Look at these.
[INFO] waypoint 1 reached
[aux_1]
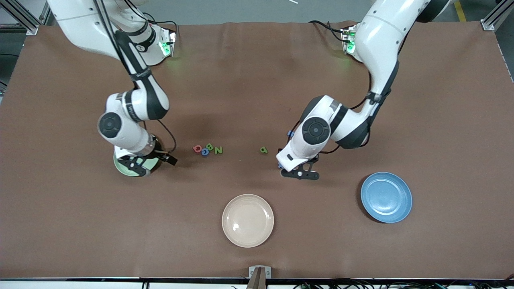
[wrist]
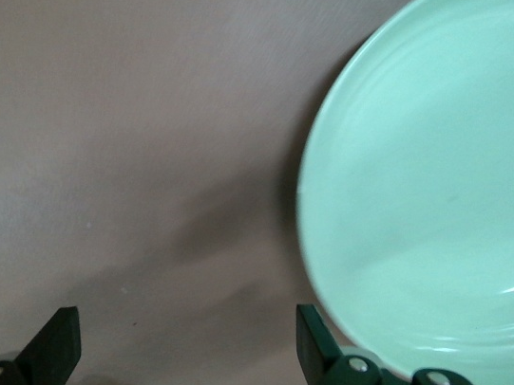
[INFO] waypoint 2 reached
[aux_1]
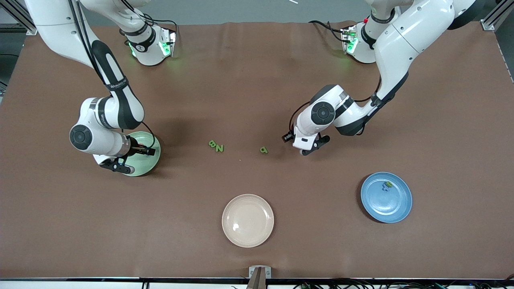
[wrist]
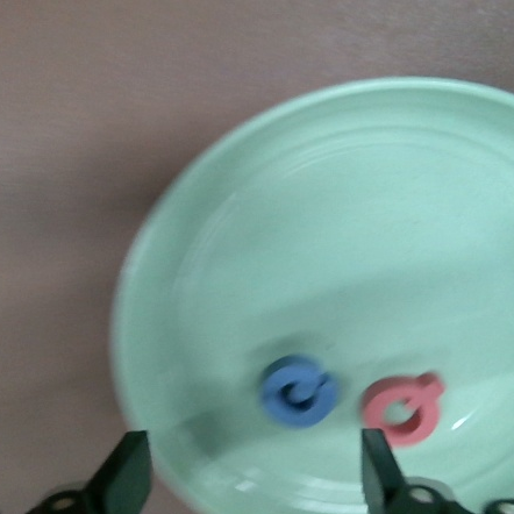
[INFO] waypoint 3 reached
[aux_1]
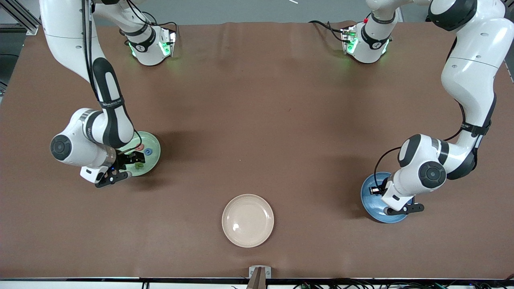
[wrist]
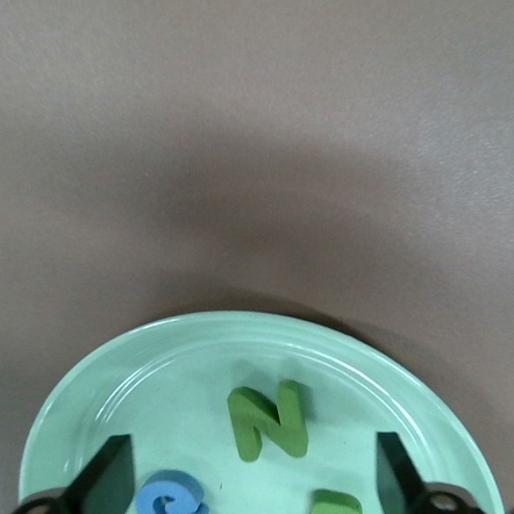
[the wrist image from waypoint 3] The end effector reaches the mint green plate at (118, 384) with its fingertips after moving 5.8 cm left, 1.4 cm up and 2.6 cm forward.
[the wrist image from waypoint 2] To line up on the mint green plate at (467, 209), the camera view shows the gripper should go up.
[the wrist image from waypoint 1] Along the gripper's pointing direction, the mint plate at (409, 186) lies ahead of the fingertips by 2.4 cm.
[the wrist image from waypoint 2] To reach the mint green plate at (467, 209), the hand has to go right.
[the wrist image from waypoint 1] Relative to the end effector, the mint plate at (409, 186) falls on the right.
